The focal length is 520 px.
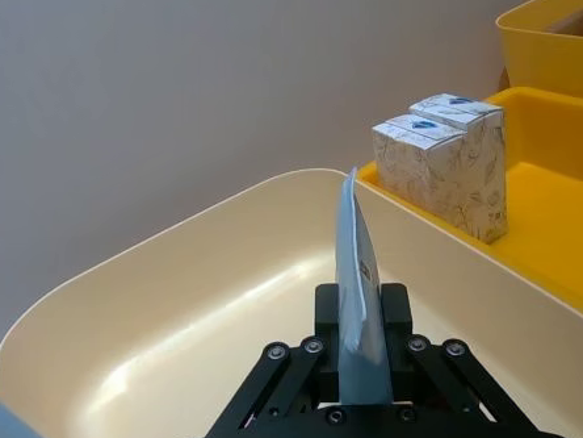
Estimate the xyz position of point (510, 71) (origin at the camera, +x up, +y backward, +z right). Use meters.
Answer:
(0.127, -0.427, 0.189)

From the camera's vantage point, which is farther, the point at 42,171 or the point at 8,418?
the point at 42,171

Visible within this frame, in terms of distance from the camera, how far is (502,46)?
0.42 meters

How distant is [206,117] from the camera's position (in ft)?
1.27

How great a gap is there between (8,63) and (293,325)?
24.7cm

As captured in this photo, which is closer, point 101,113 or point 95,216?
point 101,113

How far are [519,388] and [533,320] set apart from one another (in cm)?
4.9

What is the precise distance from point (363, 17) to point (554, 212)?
212mm

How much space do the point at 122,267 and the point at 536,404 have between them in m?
0.28

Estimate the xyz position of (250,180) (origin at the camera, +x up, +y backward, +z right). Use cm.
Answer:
(3.1, -41.9, -3.2)

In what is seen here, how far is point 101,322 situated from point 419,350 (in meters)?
0.29

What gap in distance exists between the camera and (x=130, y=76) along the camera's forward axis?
356 mm

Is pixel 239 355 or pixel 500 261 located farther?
pixel 239 355

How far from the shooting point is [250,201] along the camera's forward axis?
393mm

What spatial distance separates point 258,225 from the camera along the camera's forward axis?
40.0 cm

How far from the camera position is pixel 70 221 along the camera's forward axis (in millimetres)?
379

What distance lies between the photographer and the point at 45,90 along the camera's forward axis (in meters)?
0.34

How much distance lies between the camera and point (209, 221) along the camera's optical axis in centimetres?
38.6

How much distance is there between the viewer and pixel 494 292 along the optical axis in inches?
10.01

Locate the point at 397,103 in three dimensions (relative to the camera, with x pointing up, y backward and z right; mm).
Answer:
(101, -444, 93)

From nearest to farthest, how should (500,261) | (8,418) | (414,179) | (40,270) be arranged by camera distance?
(8,418)
(500,261)
(414,179)
(40,270)

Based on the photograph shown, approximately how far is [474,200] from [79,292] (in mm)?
275

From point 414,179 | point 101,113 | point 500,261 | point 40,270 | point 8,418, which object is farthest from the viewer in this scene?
point 40,270
